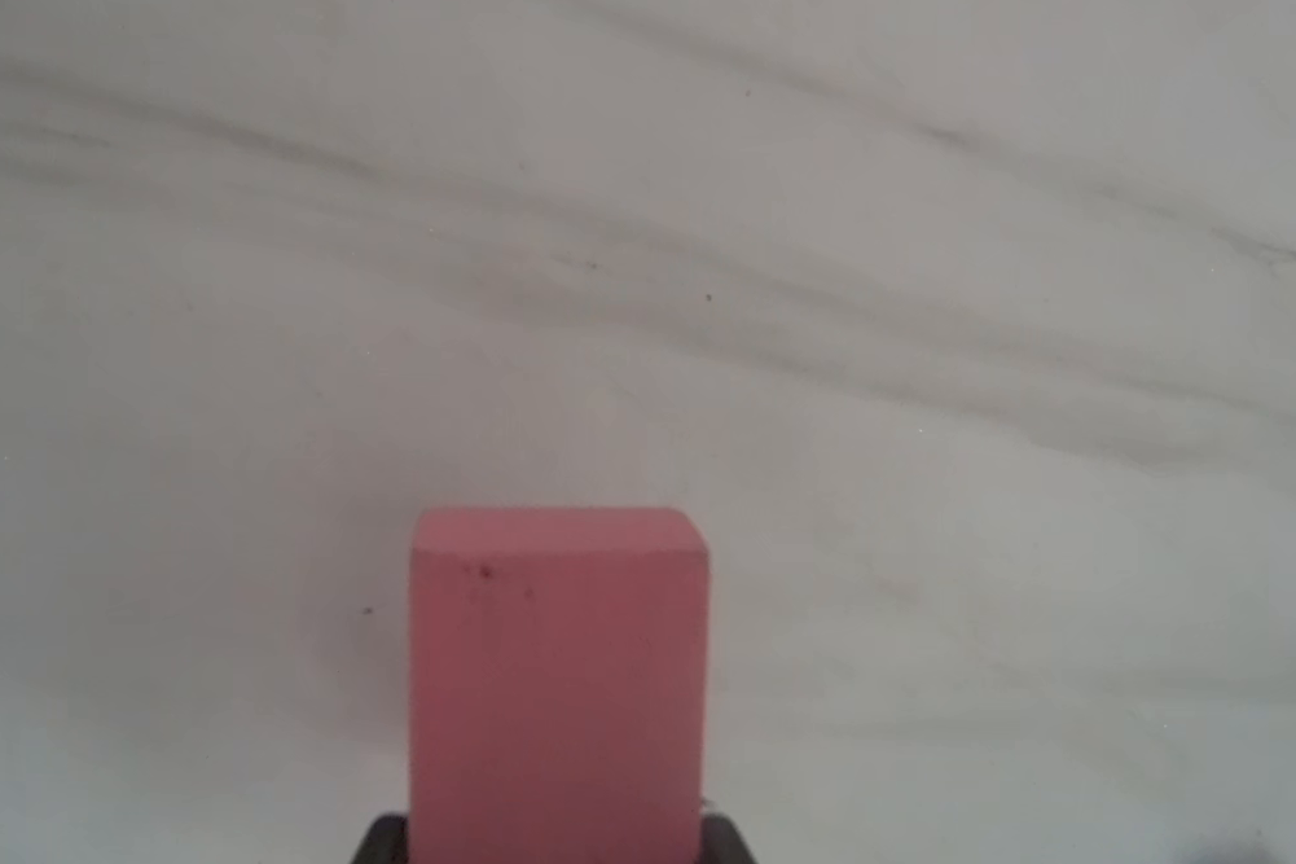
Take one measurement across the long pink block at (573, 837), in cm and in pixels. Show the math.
Physical size ≈ 2.7 cm
Endpoints: (409, 836), (698, 839)
Apparent size = √((698 − 409)² + (839 − 836)²) = 289 px
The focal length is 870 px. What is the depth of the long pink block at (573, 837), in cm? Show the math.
Distance = focal length × physical size / apparent size = 870 × 2.7 / 289 = 8.1 cm
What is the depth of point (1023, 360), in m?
0.156
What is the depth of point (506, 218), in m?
0.124
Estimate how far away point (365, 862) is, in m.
0.085
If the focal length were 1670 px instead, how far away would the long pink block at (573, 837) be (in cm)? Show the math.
Distance = focal length × physical size / apparent size = 1670 × 2.7 / 289 = 15.6 cm
